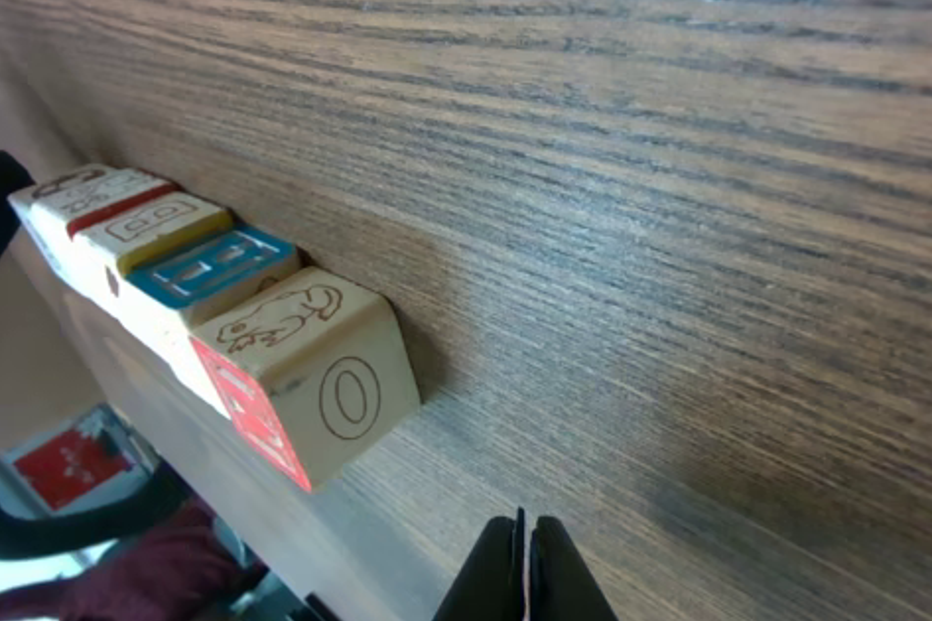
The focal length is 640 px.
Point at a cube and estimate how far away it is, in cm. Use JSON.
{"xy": [302, 353], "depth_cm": 11.6}
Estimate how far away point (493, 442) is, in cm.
13.0
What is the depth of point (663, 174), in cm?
7.0
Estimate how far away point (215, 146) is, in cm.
14.3
